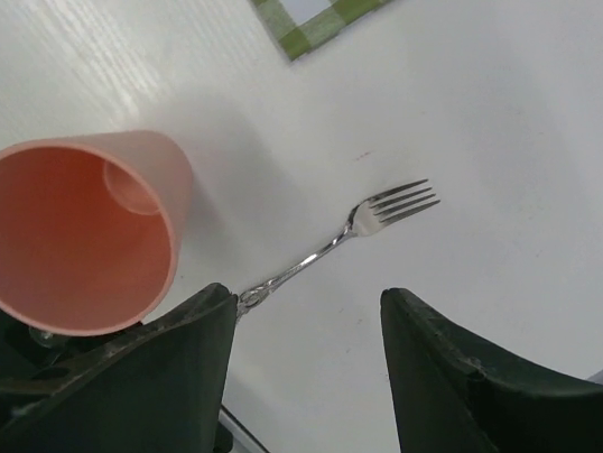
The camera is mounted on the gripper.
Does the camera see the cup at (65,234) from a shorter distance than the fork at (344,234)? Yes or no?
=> yes
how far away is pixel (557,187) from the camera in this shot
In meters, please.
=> approximately 0.330 meters
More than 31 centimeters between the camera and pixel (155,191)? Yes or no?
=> no
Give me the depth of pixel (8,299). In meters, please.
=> approximately 0.191 meters
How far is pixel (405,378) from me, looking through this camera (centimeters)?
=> approximately 11.2 centimeters
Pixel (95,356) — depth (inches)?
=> approximately 3.3 inches
